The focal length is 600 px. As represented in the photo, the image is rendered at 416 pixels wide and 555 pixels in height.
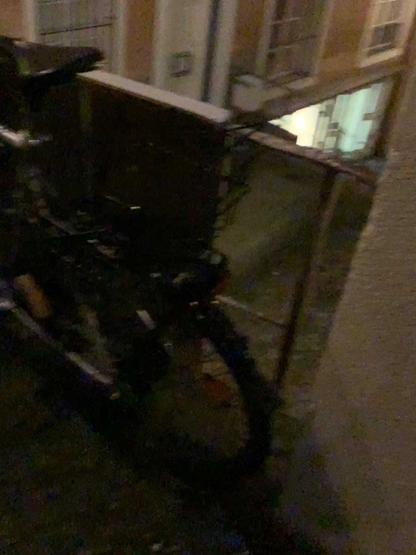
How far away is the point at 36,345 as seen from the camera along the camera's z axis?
1888 millimetres

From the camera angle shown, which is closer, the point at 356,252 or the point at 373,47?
the point at 373,47

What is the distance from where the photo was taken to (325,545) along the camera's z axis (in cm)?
141

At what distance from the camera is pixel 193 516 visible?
1.51 meters

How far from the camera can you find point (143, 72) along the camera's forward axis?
136 centimetres

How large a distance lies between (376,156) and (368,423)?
1.70 feet

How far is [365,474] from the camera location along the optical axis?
1237 millimetres

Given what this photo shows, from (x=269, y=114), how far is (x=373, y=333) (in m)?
0.48

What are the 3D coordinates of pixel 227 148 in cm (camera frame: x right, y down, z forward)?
(4, -28, 129)

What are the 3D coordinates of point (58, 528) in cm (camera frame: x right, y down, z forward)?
(-35, 58, 145)

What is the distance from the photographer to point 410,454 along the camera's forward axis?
1.12 metres

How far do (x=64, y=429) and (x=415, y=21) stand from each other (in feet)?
4.44

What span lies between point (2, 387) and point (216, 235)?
0.91 meters

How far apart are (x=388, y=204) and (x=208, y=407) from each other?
0.94 m

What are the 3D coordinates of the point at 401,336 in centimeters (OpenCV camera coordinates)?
(33, 10, 102)

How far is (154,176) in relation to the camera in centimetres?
148

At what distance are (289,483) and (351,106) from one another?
1085mm

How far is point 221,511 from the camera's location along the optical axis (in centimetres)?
153

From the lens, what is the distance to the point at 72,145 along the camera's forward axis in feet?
5.04
